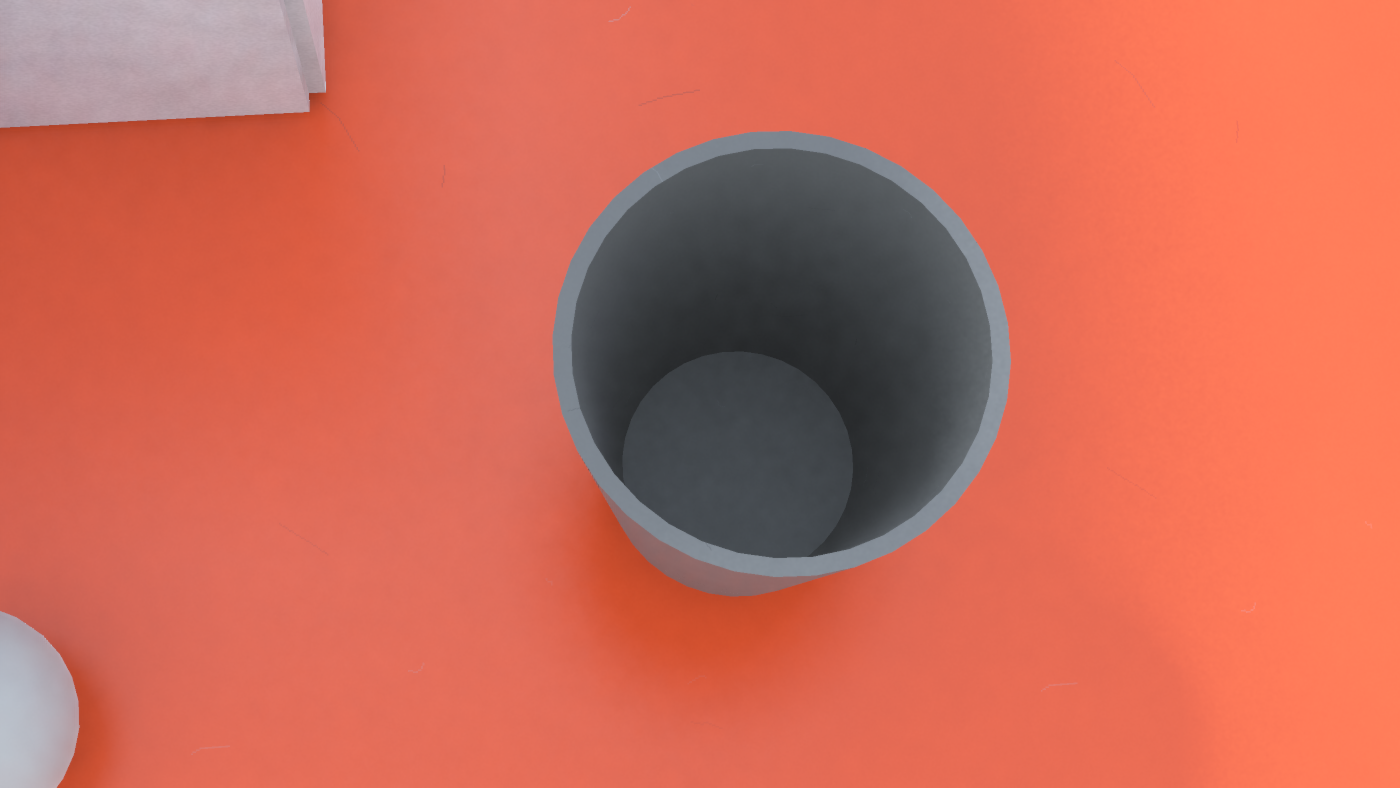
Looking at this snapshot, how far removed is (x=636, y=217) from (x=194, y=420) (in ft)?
0.41

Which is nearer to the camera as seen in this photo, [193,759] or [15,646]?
[15,646]

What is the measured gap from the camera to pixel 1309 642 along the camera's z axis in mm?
479

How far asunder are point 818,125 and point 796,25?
0.02m

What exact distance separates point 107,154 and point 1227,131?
9.07 inches

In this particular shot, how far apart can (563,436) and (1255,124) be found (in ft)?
0.52

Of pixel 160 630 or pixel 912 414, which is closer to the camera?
pixel 912 414

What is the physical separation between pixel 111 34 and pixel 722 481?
0.471 ft

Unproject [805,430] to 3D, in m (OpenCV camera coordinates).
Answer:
(0.021, 0.007, 0.479)

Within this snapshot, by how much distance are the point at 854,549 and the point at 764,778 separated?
10.0 cm

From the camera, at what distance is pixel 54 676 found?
433 millimetres

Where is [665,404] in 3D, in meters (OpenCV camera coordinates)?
(-0.007, 0.002, 0.478)

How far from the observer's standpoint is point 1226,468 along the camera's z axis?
0.49 meters

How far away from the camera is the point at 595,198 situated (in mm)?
491

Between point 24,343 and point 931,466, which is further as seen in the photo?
point 24,343

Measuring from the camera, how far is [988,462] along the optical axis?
1.586 feet

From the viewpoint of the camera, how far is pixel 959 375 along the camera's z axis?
40.7 cm

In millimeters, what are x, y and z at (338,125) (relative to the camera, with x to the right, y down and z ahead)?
(-74, -55, 491)

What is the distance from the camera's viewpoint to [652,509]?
18.62 inches

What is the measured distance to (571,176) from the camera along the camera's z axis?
1.613 feet

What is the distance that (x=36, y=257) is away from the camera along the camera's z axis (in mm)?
481
